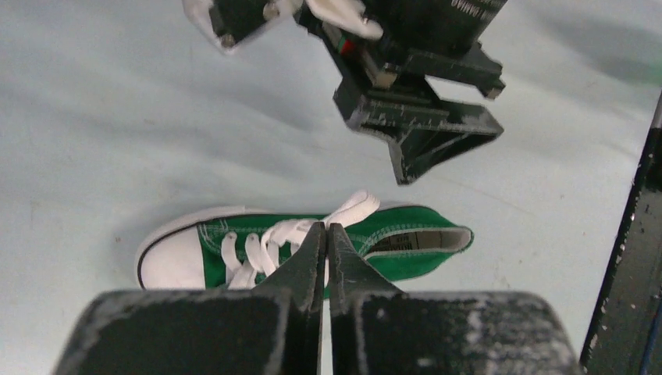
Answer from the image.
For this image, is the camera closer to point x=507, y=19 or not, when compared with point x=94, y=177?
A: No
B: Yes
A

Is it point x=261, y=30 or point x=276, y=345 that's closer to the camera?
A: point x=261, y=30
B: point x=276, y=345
B

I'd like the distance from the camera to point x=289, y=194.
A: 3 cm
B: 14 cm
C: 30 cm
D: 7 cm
C

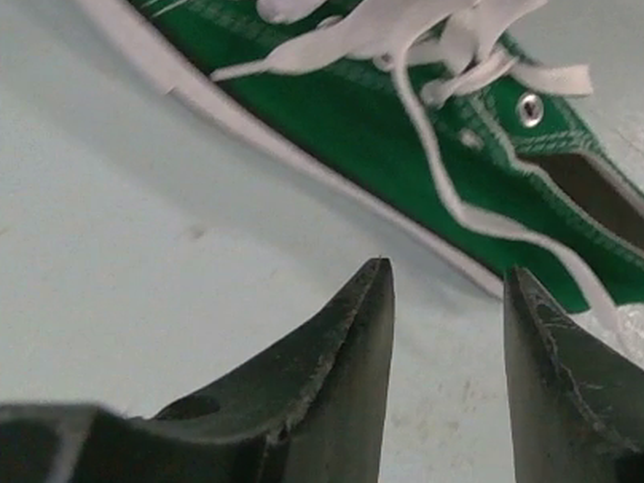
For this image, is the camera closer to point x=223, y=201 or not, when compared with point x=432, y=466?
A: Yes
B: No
A

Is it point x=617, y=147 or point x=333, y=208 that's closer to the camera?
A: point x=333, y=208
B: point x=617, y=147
A

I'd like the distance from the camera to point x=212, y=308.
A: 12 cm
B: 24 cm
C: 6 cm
B

